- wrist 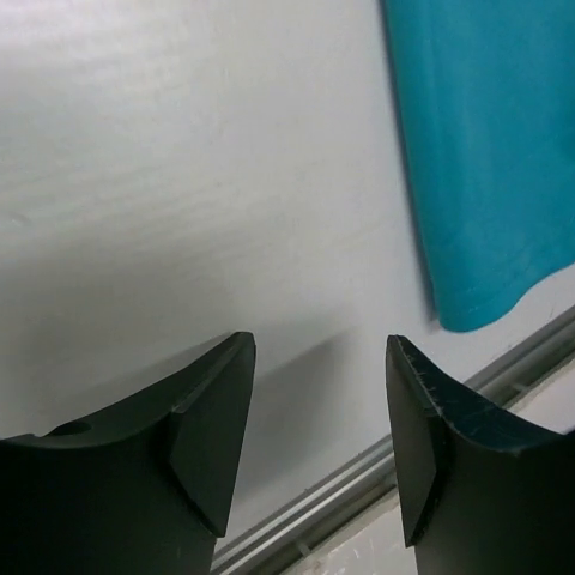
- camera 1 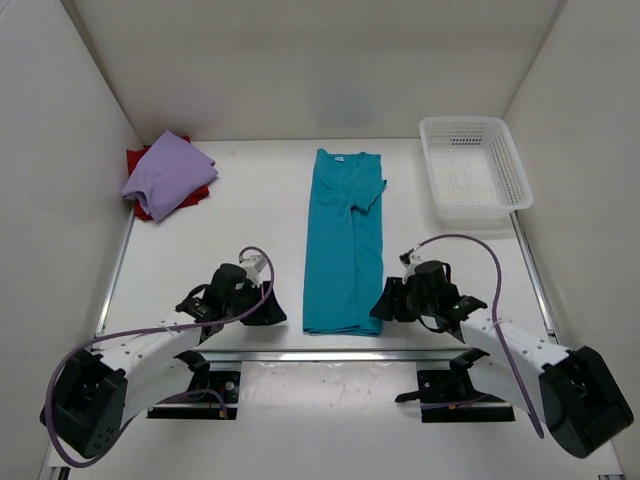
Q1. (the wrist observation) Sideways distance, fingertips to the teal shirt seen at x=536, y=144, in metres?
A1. right by 0.091 m

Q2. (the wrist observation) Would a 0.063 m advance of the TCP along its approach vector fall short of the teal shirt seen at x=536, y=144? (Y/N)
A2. Y

